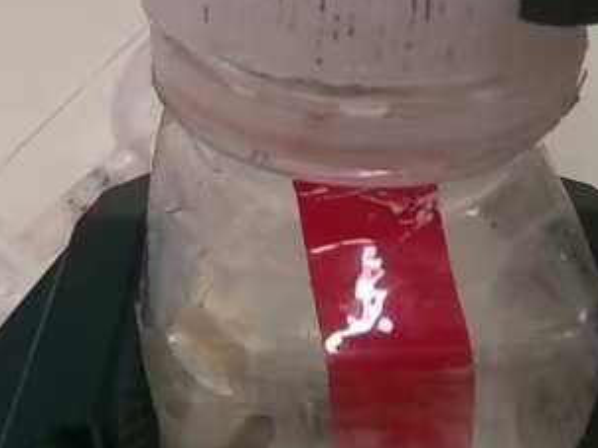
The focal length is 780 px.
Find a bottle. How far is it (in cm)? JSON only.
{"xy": [375, 330], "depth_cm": 5.9}
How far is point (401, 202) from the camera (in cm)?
6.3
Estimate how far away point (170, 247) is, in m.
0.068
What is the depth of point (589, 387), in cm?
6.4
